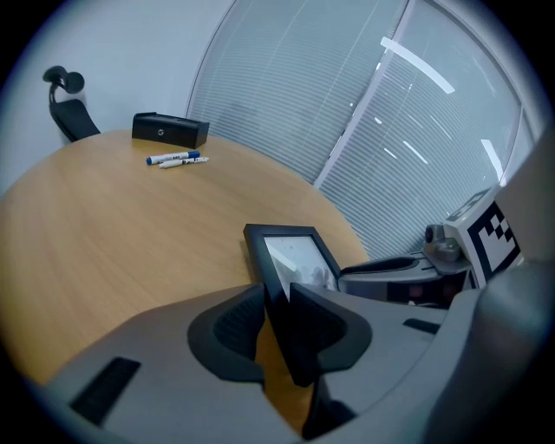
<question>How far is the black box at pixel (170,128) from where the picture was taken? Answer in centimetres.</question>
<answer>28.5 centimeters</answer>
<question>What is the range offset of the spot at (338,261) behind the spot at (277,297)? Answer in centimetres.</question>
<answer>12.3 centimeters</answer>
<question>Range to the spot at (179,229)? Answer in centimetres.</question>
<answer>14.4 centimeters</answer>
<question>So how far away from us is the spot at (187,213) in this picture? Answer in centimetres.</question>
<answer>16.8 centimeters</answer>
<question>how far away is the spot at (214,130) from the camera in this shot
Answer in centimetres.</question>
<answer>72.5 centimeters</answer>
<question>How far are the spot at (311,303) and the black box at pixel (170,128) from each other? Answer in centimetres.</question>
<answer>53.3 centimeters</answer>
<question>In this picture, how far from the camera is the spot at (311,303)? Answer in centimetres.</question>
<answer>7.3 centimeters</answer>
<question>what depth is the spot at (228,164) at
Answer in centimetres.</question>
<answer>36.3 centimeters</answer>
